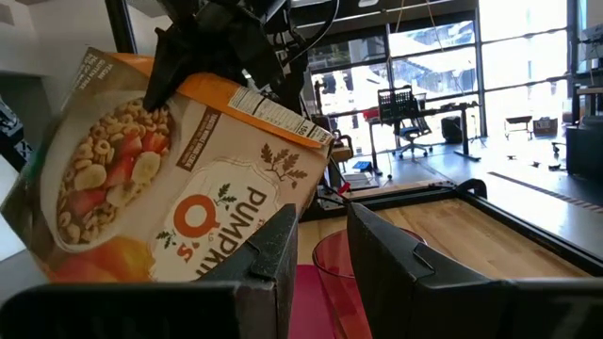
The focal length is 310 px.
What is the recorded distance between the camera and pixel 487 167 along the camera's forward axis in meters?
3.662

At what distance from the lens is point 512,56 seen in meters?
3.938

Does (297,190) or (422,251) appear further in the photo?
(297,190)

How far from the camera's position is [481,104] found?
4.121 meters

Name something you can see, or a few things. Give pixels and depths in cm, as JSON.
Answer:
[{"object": "box", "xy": [179, 188], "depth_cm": 27.2}]

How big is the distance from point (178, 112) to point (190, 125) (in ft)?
0.067

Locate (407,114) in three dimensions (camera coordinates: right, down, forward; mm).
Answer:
(1459, -770, 4217)

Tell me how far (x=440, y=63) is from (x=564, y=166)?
192.7 centimetres

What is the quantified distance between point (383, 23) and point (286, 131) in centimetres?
448.5

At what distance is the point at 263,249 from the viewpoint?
72mm

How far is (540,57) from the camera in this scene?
3.817m

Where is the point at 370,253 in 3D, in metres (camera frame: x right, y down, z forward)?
(0.019, 0.022, 0.082)

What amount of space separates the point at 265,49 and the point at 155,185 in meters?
0.161

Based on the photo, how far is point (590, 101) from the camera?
342.7 cm

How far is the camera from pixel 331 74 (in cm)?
431.2

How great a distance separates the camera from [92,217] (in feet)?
0.896

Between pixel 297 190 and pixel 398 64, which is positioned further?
pixel 398 64

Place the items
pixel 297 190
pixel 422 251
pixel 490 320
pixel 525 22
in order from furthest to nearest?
pixel 525 22 > pixel 297 190 > pixel 422 251 > pixel 490 320
